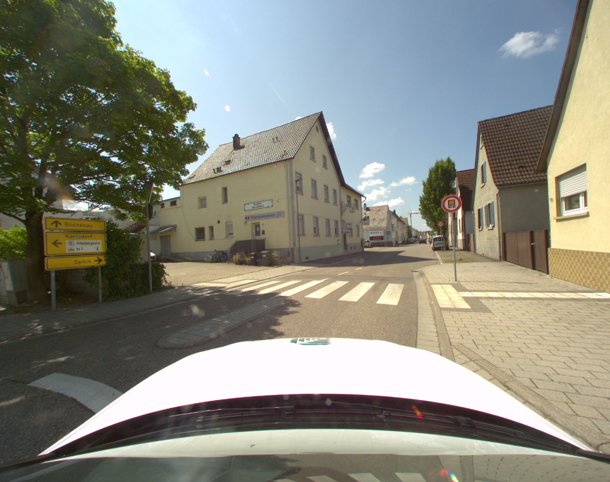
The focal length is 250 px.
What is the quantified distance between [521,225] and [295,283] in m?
12.7

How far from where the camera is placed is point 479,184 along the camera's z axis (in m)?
18.4

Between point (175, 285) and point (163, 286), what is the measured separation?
3.26 ft

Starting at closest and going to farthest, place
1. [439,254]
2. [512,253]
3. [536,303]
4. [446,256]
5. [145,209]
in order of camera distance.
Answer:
1. [536,303]
2. [145,209]
3. [512,253]
4. [446,256]
5. [439,254]

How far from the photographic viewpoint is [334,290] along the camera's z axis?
7.65m

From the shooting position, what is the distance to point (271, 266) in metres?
17.3

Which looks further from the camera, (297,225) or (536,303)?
(297,225)

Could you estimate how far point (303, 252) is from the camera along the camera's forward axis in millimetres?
20116

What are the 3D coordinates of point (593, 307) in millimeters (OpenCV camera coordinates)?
(5433, 1234, 4558)

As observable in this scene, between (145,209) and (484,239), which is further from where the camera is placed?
(484,239)

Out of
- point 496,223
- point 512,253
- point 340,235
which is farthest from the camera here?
point 340,235

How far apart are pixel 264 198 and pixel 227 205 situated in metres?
4.11

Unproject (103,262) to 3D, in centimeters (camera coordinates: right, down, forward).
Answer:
(-637, 67, 783)

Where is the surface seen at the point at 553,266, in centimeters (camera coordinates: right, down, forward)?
(811, 81, 792)

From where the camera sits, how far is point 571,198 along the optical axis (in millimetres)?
7615

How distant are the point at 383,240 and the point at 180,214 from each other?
40.5 meters

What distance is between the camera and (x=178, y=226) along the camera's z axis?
25290 millimetres

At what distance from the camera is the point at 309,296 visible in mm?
6832

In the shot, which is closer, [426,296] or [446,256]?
[426,296]

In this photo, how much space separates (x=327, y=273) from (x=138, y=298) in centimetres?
764

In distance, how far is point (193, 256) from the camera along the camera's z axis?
79.6 ft

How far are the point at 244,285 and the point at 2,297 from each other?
758 cm

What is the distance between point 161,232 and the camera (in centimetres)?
2413
